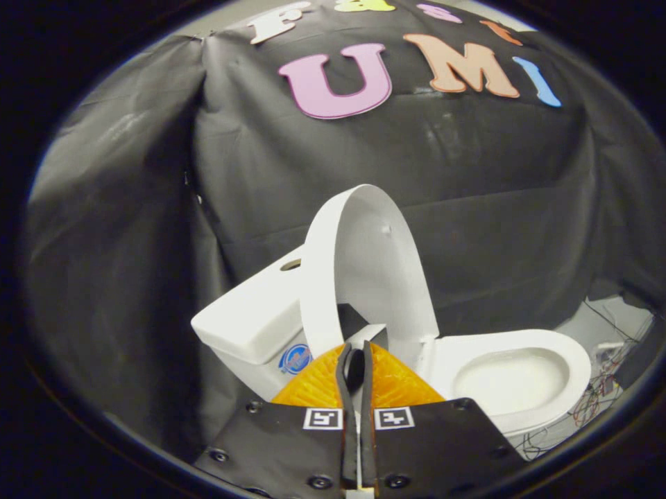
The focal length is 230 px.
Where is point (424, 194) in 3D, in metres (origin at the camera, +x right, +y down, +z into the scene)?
(0.235, -0.168, 0.543)

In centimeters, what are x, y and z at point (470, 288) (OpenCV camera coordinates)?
(43.6, 14.2, 61.9)

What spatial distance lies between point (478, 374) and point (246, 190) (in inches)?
30.36

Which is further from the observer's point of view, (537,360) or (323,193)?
(323,193)

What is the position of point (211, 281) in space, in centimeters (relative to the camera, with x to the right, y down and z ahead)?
(-33.5, 9.5, 55.3)

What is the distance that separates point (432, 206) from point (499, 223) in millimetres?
228

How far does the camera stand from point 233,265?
65.3cm

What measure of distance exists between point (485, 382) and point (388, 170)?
2.036ft

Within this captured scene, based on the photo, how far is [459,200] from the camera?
0.53 m

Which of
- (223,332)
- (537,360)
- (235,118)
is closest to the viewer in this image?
(223,332)

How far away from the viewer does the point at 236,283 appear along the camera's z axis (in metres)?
0.65

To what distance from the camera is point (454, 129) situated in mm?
457

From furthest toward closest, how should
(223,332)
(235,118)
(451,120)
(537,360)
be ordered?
(235,118) > (451,120) > (537,360) > (223,332)

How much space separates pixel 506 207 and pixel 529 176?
0.15 meters

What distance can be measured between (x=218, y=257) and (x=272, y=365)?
497 millimetres

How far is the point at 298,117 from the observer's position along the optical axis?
0.51 meters

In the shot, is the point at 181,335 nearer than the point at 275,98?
Yes

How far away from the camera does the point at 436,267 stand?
2.004ft

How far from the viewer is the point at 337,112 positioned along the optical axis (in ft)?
1.61

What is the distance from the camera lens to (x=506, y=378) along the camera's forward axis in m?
0.29

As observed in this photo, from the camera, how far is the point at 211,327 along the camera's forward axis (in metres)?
0.21

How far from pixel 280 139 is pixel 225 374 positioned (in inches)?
27.15

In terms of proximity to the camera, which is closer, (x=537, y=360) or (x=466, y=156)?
(x=537, y=360)
